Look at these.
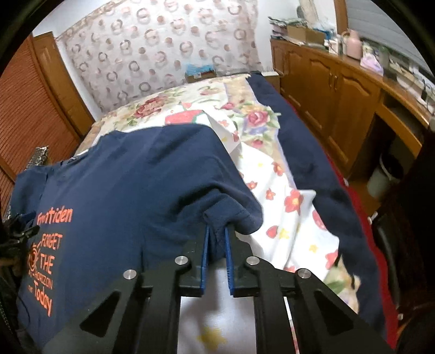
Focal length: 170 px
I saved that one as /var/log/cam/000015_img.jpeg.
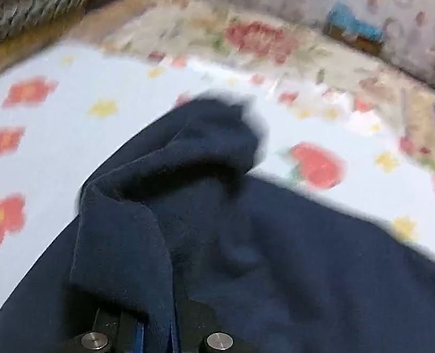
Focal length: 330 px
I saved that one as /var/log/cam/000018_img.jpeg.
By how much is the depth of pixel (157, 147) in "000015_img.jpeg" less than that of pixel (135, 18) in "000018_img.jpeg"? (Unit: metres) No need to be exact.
0.82 m
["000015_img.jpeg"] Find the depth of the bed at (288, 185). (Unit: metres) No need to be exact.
~0.44 m
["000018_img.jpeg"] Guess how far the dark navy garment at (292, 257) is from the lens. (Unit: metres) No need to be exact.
~0.17 m
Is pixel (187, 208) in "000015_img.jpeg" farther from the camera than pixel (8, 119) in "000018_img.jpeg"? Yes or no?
No
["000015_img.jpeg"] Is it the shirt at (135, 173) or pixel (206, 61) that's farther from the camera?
Pixel (206, 61)
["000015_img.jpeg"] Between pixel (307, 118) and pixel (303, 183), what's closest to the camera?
Pixel (303, 183)
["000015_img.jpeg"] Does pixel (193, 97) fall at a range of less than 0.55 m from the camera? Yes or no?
No
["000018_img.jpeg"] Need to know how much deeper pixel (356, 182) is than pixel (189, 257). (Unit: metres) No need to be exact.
~0.08 m
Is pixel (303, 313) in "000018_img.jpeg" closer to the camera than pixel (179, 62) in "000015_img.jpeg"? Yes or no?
Yes
